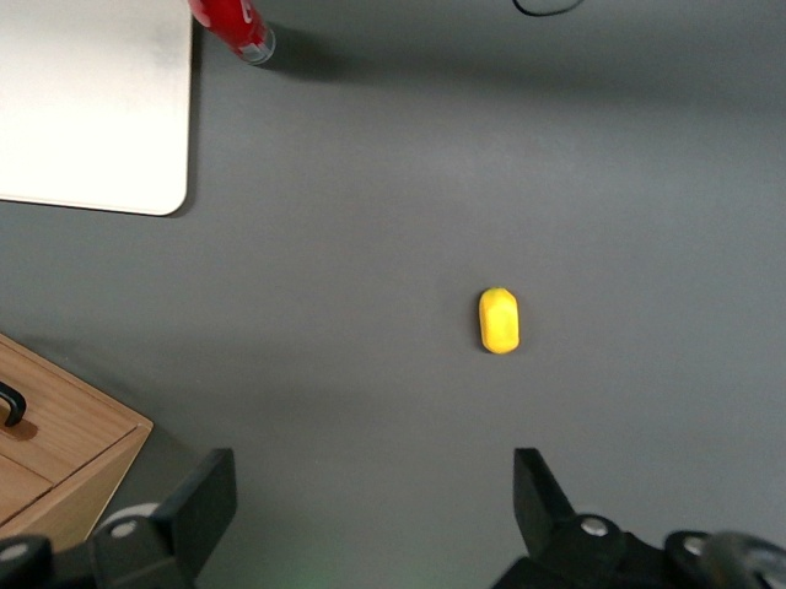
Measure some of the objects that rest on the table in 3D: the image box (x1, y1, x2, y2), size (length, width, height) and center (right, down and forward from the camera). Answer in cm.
- yellow block: [479, 287, 519, 353], [7.4, 4.2, 4.5], [12.6, 3.0, 57.6] cm

